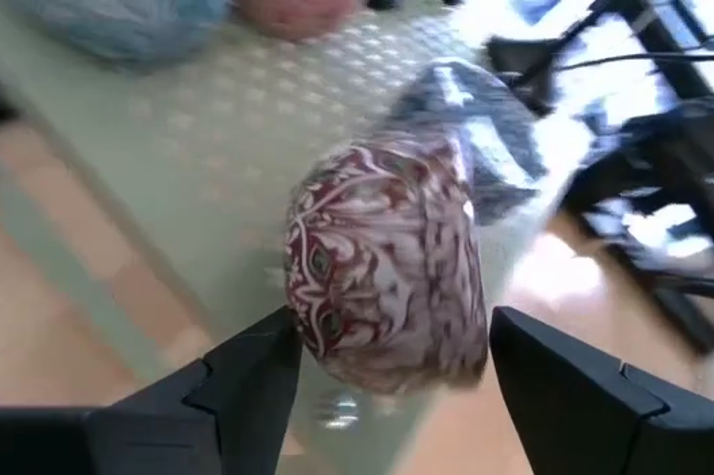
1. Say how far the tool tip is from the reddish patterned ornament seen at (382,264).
3 cm
